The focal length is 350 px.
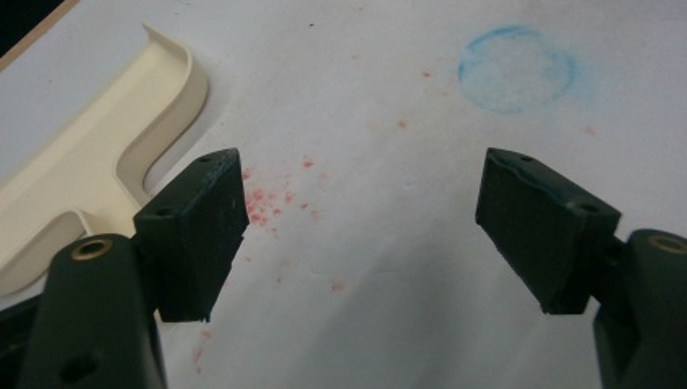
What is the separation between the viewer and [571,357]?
3.98 inches

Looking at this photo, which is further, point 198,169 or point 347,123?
point 347,123

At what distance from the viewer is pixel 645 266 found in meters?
0.062

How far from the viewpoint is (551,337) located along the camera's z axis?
0.104 meters

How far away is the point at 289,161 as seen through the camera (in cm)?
16.5

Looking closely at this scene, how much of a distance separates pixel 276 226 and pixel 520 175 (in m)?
0.100

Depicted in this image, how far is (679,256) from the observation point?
6.4cm

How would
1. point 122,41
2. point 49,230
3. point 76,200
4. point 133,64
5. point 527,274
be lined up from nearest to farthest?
1. point 527,274
2. point 49,230
3. point 76,200
4. point 133,64
5. point 122,41

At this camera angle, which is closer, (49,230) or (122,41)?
(49,230)

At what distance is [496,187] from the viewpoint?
9.0cm

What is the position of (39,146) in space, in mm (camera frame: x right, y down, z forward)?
(-205, -32, 237)

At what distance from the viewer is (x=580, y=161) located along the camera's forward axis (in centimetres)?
12.5

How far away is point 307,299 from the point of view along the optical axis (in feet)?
0.435

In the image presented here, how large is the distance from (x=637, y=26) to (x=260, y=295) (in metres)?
0.187

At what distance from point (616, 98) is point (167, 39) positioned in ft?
0.761

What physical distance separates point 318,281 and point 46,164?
20.9cm

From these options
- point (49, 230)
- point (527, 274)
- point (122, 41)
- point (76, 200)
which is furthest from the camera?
point (122, 41)

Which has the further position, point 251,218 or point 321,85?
point 321,85

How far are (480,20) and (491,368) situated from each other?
15.2cm

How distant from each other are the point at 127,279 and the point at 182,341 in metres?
0.092

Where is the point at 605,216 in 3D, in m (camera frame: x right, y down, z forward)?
(0.051, 0.004, 0.067)

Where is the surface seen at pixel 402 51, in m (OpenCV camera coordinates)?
(0.030, -0.071, 0.174)

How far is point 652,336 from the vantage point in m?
0.052
